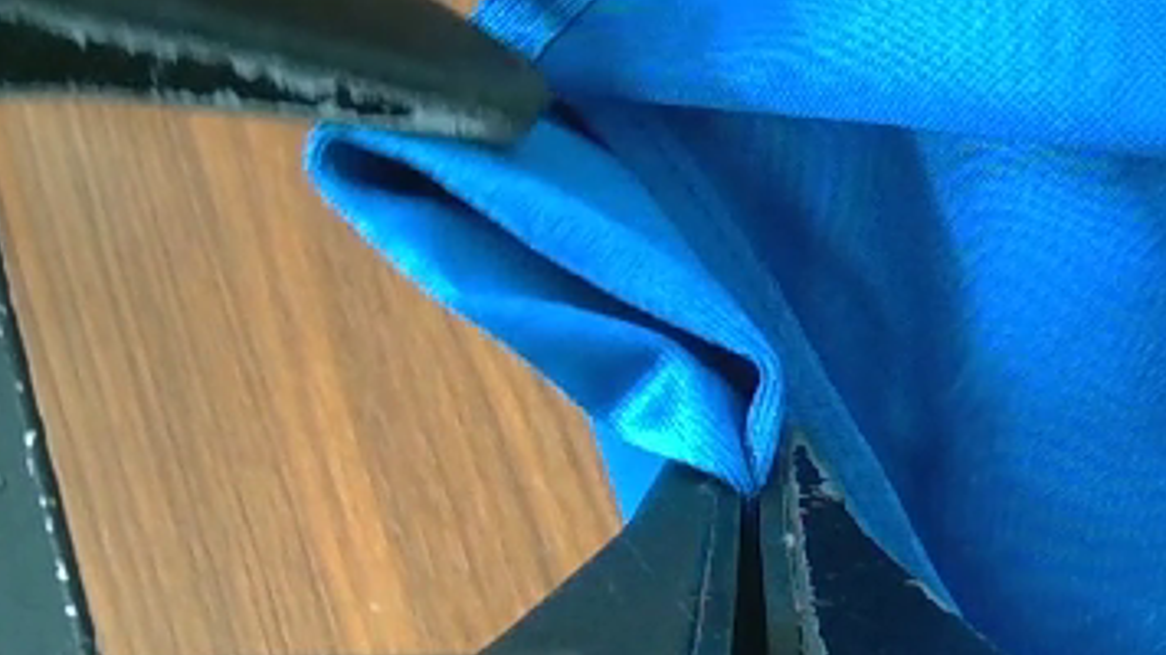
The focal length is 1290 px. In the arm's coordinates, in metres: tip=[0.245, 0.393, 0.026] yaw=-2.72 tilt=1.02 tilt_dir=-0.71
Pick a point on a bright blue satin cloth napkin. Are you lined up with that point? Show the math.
Bright blue satin cloth napkin: pixel (941, 162)
Spot straight below the gripper: (815, 440)
Gap right in the picture ≈ 0.024 m
Gap up in the picture ≈ 0.032 m
Picture right, in the arm's axes = (cos(yaw), sin(yaw)) = (cos(-2.72), sin(-2.72)) = (-0.912, -0.409)
Picture up, in the arm's axes = (-sin(yaw), cos(yaw)) = (0.409, -0.912)
Move = gap right × picture right + gap up × picture up = 0.024 × (-0.912, -0.409) + 0.032 × (0.409, -0.912) = (-0.009, -0.039) m
Goal = tip + move = (0.245, 0.393) + (-0.009, -0.039) = (0.236, 0.354) m
Length of the move = √((-0.009)² + (-0.039)²) = 0.040 m
Lined up (within 0.02 m)? 0.040 ≥ 0.02, so no
